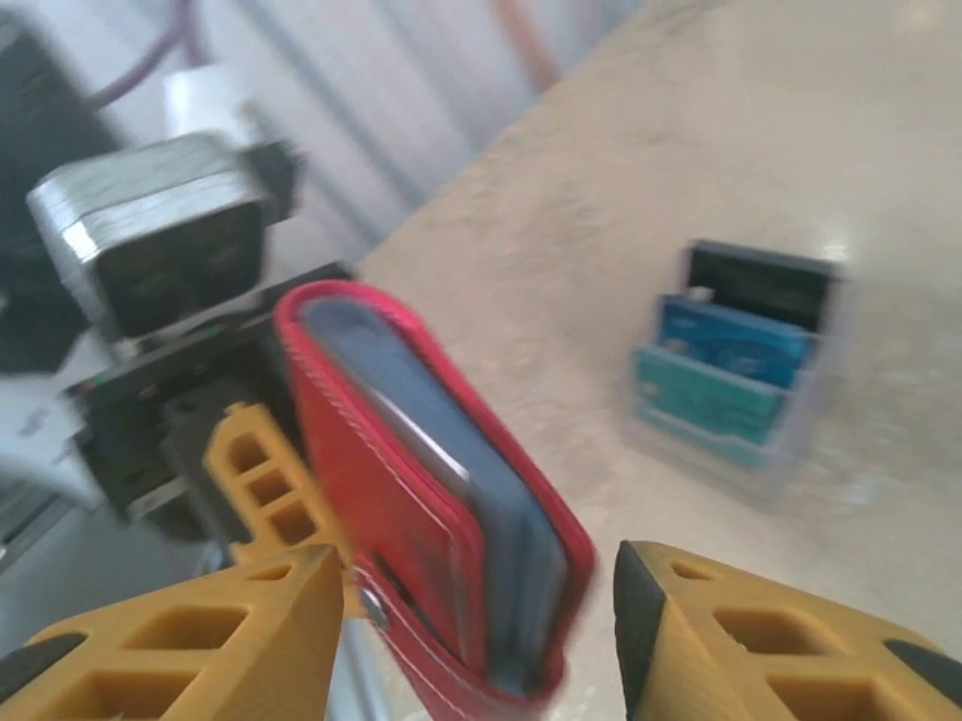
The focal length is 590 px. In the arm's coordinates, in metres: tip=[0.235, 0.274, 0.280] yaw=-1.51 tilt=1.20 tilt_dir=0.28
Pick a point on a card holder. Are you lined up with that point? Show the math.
Card holder: at (415, 536)
Going straight down, the gripper lands at: (481, 570)
Gap right in the image ≈ -0.010 m
Gap up in the image ≈ 0.006 m
Image right, in the arm's axes = (cos(yaw), sin(yaw)) = (cos(-1.51), sin(-1.51)) = (0.061, -0.998)
Image up, in the arm's axes = (-sin(yaw), cos(yaw)) = (0.998, 0.061)
Move = gap right × image right + gap up × image up = -0.010 × (0.061, -0.998) + 0.006 × (0.998, 0.061) = (0.005, 0.010) m
New position = tip + move = (0.235, 0.274) + (0.005, 0.010) = (0.240, 0.284) m
Length of the move = √(0.005² + 0.010²) = 0.011 m
Lined up (within 0.02 m)? 0.011 < 0.02, so yes
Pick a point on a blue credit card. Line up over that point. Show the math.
Blue credit card: at (753, 346)
Going straight down, the gripper lands at: (481, 570)
Gap right in the image ≈ 0.053 m
Gap up in the image ≈ 0.179 m
Image right, in the arm's axes = (cos(yaw), sin(yaw)) = (cos(-1.51), sin(-1.51)) = (0.061, -0.998)
Image up, in the arm's axes = (-sin(yaw), cos(yaw)) = (0.998, 0.061)
Move = gap right × image right + gap up × image up = 0.053 × (0.061, -0.998) + 0.179 × (0.998, 0.061) = (0.182, -0.042) m
New position = tip + move = (0.235, 0.274) + (0.182, -0.042) = (0.417, 0.232) m
Length of the move = √(0.182² + (-0.042)²) = 0.187 m
Lined up before moving (within 0.02 m)? 0.187 ≥ 0.02, so no
